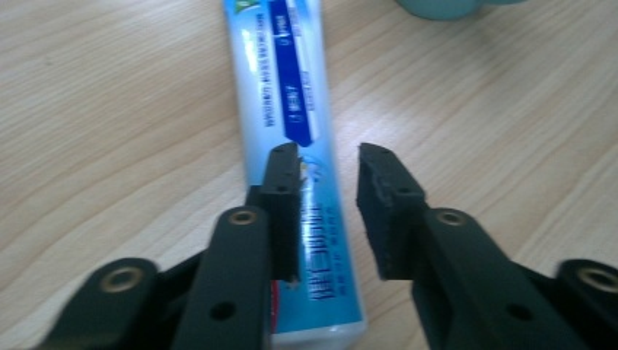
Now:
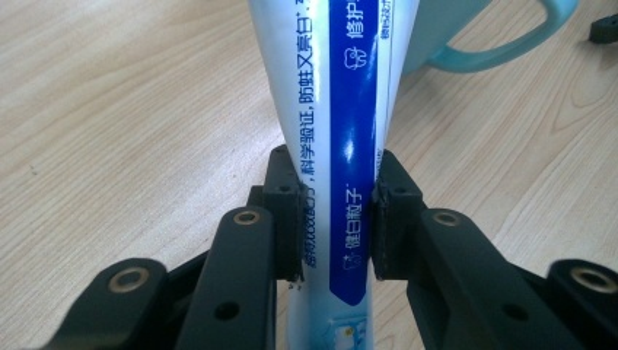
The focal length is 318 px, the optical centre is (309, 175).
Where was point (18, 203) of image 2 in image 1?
[24, 88]
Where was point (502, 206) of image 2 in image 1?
[573, 164]
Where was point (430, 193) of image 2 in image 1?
[479, 139]
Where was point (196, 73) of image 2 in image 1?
out of view
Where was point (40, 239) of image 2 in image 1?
[34, 125]
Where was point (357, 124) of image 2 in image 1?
moved
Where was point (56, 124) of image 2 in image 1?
[83, 24]
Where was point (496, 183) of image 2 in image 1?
[564, 138]
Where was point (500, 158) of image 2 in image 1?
[569, 112]
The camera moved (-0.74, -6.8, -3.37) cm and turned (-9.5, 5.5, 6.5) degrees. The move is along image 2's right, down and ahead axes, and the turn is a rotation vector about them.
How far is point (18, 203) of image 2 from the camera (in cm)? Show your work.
In image 1: (24, 88)
Lens distortion: small
Corrected for the turn = (24, 88) rotated by (9.5, -5.5, -6.5) degrees = (-69, 57)
Disparity in y = 57 - 203 = -146 px
Pixels from centre = 57 - 175 = -118 px
Depth = (focal length · move down - pixels from centre · move ahead) / disparity = (318 · (-6.8) - (-118) · (-3.37)) / (-146) = (-2162.4 - 397.66) / (-146) = -2560.06 / (-146) = 17.5 cm
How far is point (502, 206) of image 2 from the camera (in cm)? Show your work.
In image 1: (573, 164)
Lens distortion: small
Corrected for the turn = (573, 164) rotated by (9.5, -5.5, -6.5) degrees = (525, 86)
Disparity in y = 86 - 206 = -120 px
Pixels from centre = 86 - 175 = -89 px
Depth = (focal length · move down - pixels from centre · move ahead) / disparity = (318 · (-6.8) - (-89) · (-3.37)) / (-120) = (-2162.4 - 299.93) / (-120) = -2462.33 / (-120) = 20.5 cm
